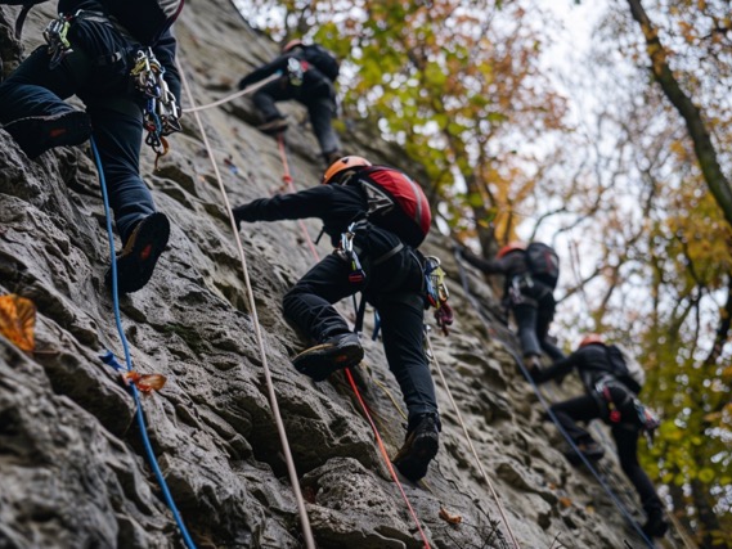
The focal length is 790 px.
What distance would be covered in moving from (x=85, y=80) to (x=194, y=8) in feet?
27.1

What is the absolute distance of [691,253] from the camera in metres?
12.9

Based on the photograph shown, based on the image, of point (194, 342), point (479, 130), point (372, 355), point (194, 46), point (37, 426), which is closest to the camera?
point (37, 426)

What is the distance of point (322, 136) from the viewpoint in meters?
9.65

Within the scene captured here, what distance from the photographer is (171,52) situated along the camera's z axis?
4810mm

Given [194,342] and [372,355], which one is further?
[372,355]

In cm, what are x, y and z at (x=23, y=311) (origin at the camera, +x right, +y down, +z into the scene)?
(-111, 12, 257)

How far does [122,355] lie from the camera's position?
331 centimetres

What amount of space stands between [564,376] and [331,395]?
5.24 metres

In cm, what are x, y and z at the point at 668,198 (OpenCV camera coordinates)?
(603, -152, 1568)

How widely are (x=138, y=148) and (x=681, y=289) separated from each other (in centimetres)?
1356

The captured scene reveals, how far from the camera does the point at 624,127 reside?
18319 millimetres

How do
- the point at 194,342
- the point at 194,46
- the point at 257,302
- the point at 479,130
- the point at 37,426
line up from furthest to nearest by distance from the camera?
1. the point at 479,130
2. the point at 194,46
3. the point at 257,302
4. the point at 194,342
5. the point at 37,426

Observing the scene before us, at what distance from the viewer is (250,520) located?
3060 millimetres

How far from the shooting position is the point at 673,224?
1328cm

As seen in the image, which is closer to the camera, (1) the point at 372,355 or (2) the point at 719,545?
(1) the point at 372,355

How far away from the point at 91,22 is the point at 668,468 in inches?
415

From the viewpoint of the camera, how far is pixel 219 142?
7.69m

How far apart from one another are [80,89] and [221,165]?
2.96 metres

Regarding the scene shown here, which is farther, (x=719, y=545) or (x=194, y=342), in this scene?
(x=719, y=545)

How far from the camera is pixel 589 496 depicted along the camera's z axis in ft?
25.3

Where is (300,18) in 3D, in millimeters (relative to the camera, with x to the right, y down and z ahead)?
(-1204, -4698, 14443)

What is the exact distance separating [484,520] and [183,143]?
13.3ft
